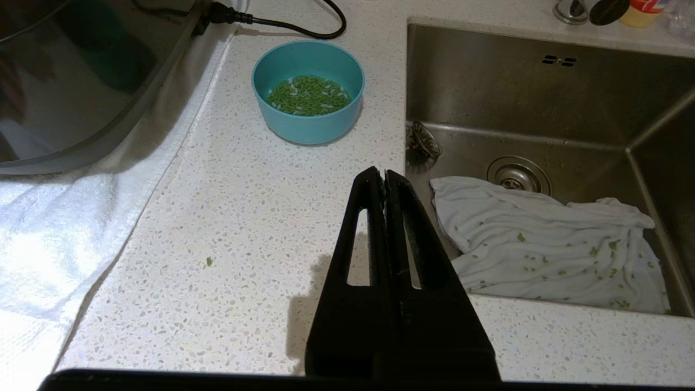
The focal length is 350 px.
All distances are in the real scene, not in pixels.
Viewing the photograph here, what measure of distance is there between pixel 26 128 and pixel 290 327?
0.720 feet

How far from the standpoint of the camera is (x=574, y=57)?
0.51 meters

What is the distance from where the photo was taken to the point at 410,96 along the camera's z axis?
57.9 cm

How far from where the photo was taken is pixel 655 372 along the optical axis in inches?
10.07

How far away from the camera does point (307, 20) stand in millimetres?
451

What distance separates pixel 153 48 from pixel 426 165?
430 mm

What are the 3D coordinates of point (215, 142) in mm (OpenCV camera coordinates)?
(-130, -55, 346)

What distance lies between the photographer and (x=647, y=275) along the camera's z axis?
536mm

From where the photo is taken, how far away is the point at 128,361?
242mm

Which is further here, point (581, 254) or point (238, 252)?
point (581, 254)

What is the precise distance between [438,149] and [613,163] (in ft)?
1.06

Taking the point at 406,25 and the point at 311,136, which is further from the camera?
the point at 406,25

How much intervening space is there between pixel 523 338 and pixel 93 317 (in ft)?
1.05

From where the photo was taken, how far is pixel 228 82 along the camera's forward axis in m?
0.39

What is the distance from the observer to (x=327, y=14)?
460mm

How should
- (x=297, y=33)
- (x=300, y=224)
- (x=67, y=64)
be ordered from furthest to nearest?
(x=297, y=33) → (x=300, y=224) → (x=67, y=64)

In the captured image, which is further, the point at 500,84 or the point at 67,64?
the point at 500,84

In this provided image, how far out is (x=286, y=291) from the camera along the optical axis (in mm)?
274

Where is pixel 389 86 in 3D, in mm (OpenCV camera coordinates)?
(49, -127, 400)

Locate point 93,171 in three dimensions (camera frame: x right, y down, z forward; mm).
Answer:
(-216, -22, 298)

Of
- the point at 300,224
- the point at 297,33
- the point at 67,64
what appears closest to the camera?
the point at 67,64

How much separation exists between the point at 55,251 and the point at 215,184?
129 mm

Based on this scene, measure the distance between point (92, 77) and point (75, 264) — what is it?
14.3cm
